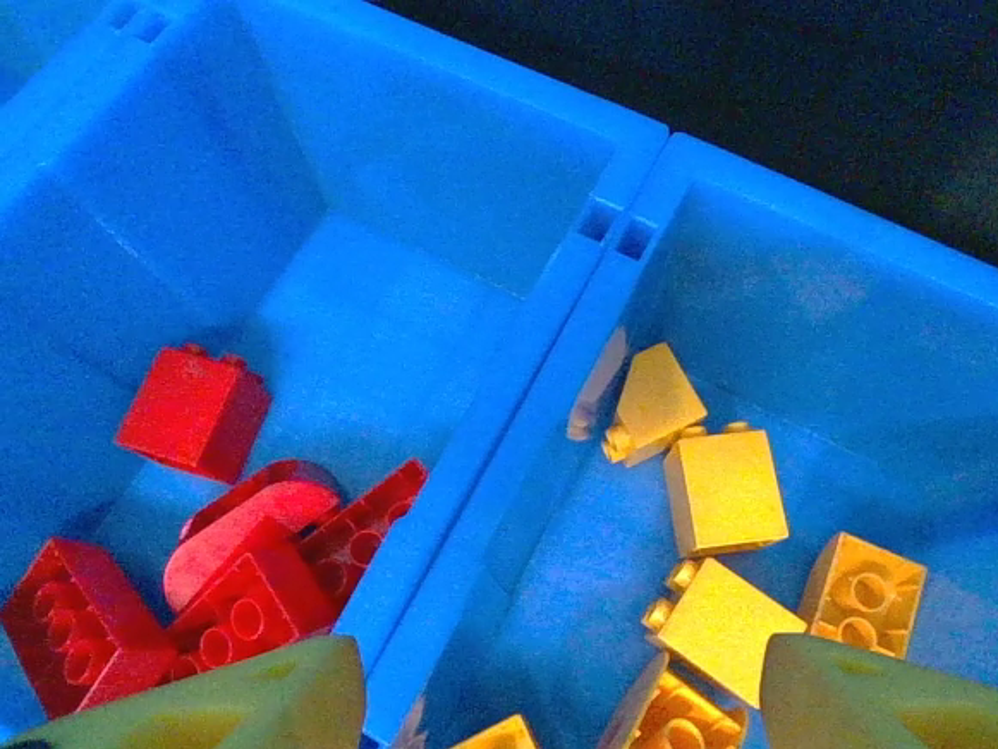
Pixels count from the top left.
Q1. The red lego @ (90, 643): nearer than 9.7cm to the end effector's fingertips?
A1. nope

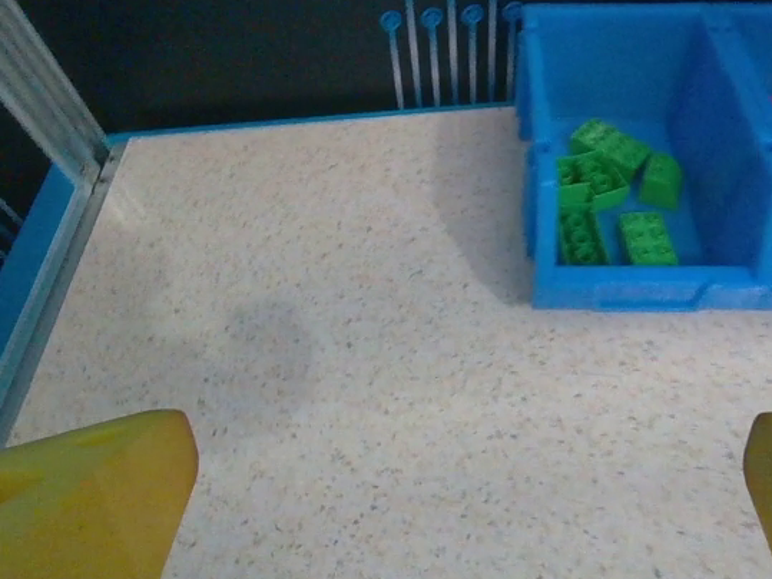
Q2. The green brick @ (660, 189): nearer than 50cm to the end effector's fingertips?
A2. yep

